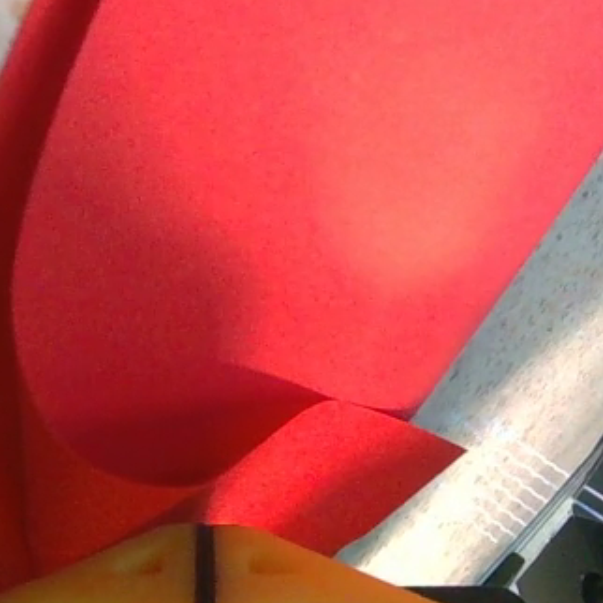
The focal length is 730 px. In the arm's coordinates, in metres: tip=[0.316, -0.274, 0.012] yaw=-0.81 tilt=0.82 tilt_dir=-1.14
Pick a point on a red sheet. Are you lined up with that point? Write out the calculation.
Red sheet: pixel (255, 45)
Spot straight below the gripper: (181, 539)
Error right in the image ~ 0.009 m
Error up in the image ~ 0.063 m
Image right, in the arm's axes = (cos(yaw), sin(yaw)) = (cos(-0.81), sin(-0.81)) = (0.689, -0.724)
Image up, in the arm's axes = (-sin(yaw), cos(yaw)) = (0.724, 0.689)
Move = error right * image right + error up * image up = 0.009 * (0.689, -0.724) + 0.063 * (0.724, 0.689) = (0.052, 0.037) m
New position = tip + move = (0.316, -0.274) + (0.052, 0.037) = (0.368, -0.237) m
Distance to move = sqrt(0.052**2 + 0.037**2) = 0.064 m
Lined up (within 0.02 m)? 0.064 >= 0.02, so no
